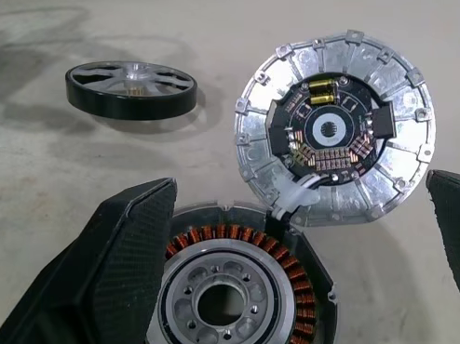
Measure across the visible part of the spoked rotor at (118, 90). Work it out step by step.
Actual span ≈ 8.3 cm
Opposite edges: (66, 90), (196, 90)
Span in pixels = 196 - 66 = 130 px
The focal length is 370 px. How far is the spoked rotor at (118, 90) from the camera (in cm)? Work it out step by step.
Distance = focal length · actual span / span in pixels = 370 · 8.3 / 130 = 23.6 cm
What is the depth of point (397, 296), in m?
0.17
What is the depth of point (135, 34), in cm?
34.5
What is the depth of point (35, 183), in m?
0.20
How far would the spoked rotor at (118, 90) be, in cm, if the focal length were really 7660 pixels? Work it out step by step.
Distance = focal length · actual span / span in pixels = 7660 · 8.3 / 130 = 489.1 cm
